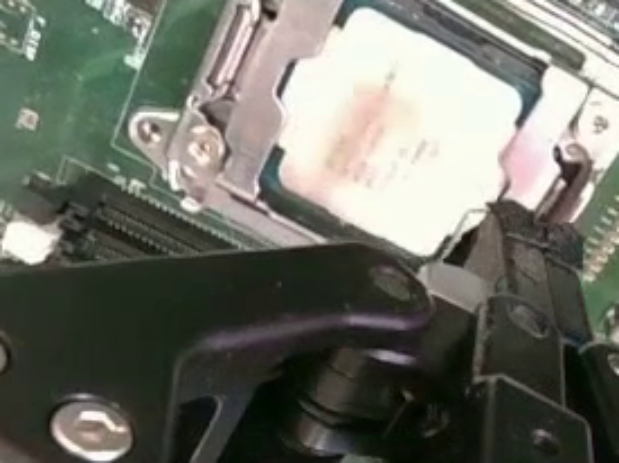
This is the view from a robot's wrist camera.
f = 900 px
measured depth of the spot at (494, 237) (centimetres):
15
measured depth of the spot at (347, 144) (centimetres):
19
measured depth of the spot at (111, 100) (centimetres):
20
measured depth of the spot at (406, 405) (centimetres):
11
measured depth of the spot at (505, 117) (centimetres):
18
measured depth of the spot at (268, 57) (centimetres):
18
